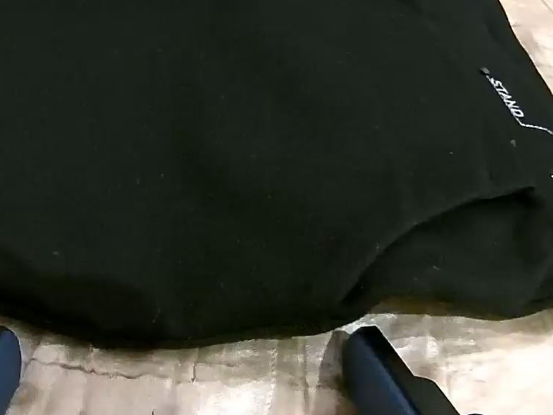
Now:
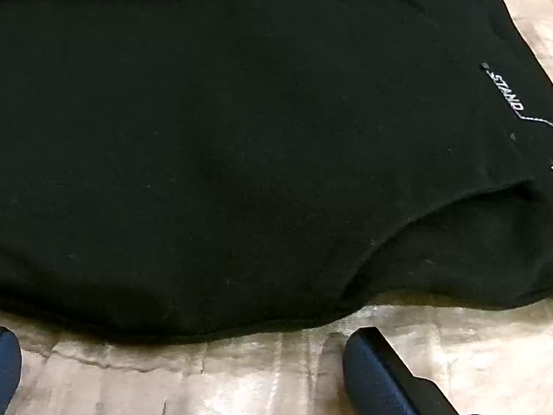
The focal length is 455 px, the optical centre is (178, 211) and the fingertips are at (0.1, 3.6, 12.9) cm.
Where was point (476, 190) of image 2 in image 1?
[478, 195]
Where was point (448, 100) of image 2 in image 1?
[448, 104]
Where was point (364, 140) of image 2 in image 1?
[362, 141]
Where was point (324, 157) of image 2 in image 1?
[321, 157]
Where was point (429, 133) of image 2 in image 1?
[429, 136]
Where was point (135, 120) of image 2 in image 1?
[123, 112]
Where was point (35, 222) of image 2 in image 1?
[16, 216]
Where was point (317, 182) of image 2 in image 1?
[314, 183]
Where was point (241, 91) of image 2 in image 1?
[234, 87]
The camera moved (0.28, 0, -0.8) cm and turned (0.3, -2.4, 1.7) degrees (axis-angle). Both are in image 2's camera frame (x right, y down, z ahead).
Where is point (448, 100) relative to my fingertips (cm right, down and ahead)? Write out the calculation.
In image 1: (448, 104)
Lens distortion: noticeable, but triangulation still works here
With the camera's turn undone = (448, 104) rotated by (-0.3, 2.4, -1.7) degrees = (471, 95)
Parallax in x = 471 − 448 = 23 px
Pixels from centre = 471 − 178 = 293 px
Depth = (focal length × move right − pixels from centre × move ahead) ÷ parallax = (455 × 0.28 − 293 × (-0.8)) ÷ 23 = (127.4 − (-234.4)) ÷ 23 = 361.8 ÷ 23 = 15.7 cm
Right of the camera ≈ 11.0 cm
Down from the camera ≈ -4.5 cm
Offset = (right, down, depth) − fingertips = (11.0, -4.5, 15.7) − (0.1, 3.6, 12.9) = (10.9, -8.1, 2.8) cm
Would the fingertips close on that exact spot? no
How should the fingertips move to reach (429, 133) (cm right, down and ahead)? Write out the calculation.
In image 1: (429, 136)
Lens distortion: noticeable, but triangulation still works here
With the camera's turn undone = (429, 136) rotated by (-0.3, 2.4, -1.7) degrees = (452, 129)
Parallax in x = 452 − 429 = 23 px
Pixels from centre = 452 − 178 = 274 px
Depth = (focal length × move right − pixels from centre × move ahead) ÷ parallax = (455 × 0.28 − 274 × (-0.8)) ÷ 23 = (127.4 − (-219.2)) ÷ 23 = 346.6 ÷ 23 = 15.1 cm
Right of the camera ≈ 9.5 cm
Down from the camera ≈ -3.0 cm
Offset = (right, down, depth) − fingertips = (9.5, -3.0, 15.1) − (0.1, 3.6, 12.9) = (9.4, -6.6, 2.2) cm
Would the fingertips close on that exact spot? no
